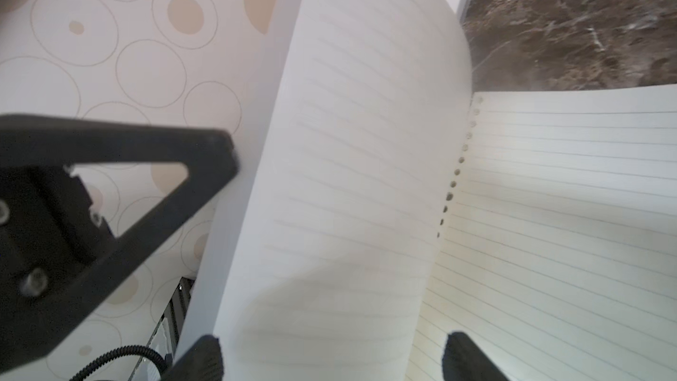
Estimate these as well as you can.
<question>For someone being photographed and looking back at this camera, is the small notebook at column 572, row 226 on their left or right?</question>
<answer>left</answer>
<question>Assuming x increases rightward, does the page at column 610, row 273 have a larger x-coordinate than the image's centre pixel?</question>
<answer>yes</answer>
